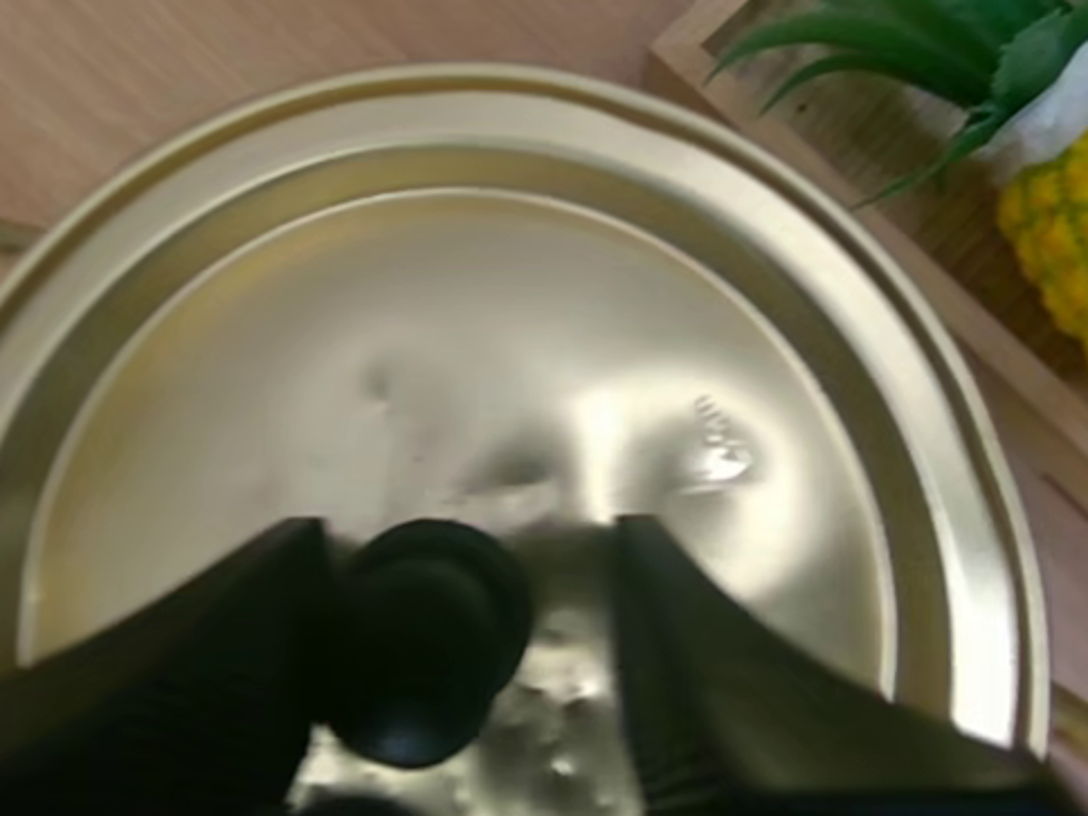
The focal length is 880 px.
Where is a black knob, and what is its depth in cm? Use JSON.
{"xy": [421, 641], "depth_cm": 10.1}
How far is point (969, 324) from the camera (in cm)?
18.1
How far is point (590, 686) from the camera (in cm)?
12.0
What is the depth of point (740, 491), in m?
0.131
